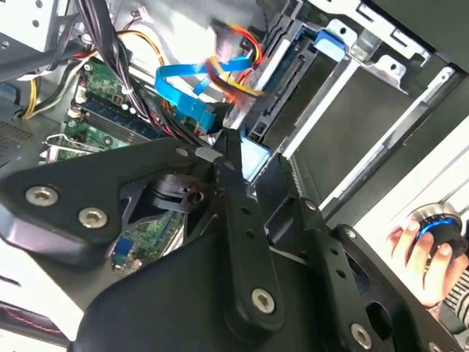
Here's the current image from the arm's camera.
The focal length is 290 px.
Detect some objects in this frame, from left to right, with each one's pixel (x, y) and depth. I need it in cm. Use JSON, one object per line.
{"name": "black cable bundle", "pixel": [64, 38], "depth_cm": 22.0}
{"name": "black cable bundle", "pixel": [94, 14], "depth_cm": 18.0}
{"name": "black RAM module", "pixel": [104, 116], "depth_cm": 30.4}
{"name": "green motherboard", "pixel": [141, 245], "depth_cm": 43.5}

